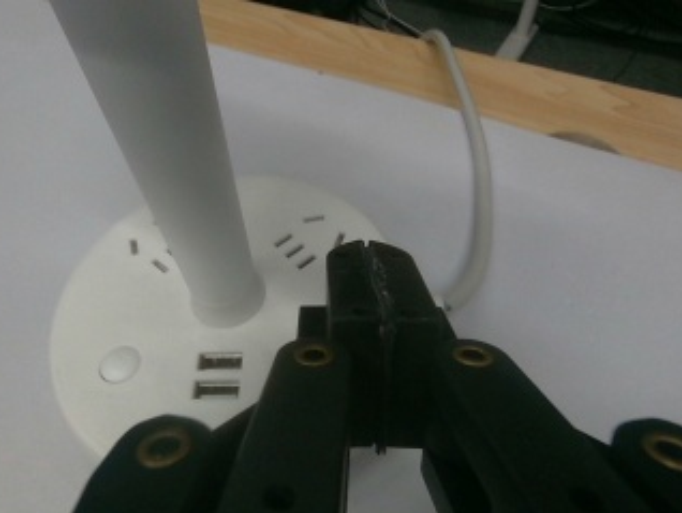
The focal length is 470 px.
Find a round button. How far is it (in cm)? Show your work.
Pixel: (121, 363)
Edges: (105, 379), (133, 351)
Size in pixels = √((133 - 105)² + (379 - 351)²) = 40 px
Physical size ≈ 1.1 cm
Distance = focal length · physical size / size in pixels = 470 · 1.1 / 40 = 12.9 cm
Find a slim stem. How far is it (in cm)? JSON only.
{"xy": [176, 162], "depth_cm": 9.7}
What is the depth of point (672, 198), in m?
0.215
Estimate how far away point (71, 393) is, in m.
0.135
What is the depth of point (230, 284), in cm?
13.4
